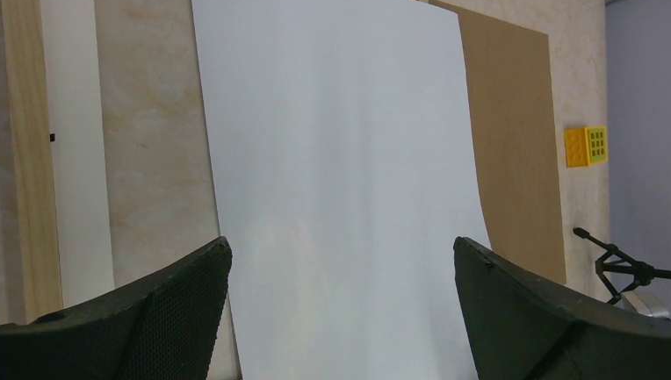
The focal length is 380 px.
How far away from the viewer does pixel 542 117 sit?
1.897 feet

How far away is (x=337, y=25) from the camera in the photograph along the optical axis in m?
0.338

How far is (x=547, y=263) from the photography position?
1.890 ft

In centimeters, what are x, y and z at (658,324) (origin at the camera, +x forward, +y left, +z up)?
(6.6, -5.8, -2.4)

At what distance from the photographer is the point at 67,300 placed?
0.212 meters

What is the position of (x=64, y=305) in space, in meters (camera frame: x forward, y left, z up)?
(0.211, 0.151, -0.065)

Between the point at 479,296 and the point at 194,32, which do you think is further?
the point at 194,32

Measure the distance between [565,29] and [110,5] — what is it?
27.21 inches

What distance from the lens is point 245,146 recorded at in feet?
0.923

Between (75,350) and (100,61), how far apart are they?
0.717 ft

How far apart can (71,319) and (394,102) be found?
34.5 cm

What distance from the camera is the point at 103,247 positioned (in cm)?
22.4

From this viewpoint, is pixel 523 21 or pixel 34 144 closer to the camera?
pixel 34 144

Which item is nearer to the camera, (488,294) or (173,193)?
(488,294)

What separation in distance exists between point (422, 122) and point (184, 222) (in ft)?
0.856

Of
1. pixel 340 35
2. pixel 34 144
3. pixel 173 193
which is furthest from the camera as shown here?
pixel 340 35

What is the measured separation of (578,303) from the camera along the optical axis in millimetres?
83

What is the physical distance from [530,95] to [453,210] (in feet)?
0.840

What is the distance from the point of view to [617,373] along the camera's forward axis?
0.060 metres

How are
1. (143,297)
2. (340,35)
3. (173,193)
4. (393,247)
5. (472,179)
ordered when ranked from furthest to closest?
(472,179) → (393,247) → (340,35) → (173,193) → (143,297)

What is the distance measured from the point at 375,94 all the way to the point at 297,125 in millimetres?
96

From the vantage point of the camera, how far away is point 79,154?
21.8 cm

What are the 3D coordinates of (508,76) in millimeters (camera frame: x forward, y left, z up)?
(516, -237, 155)
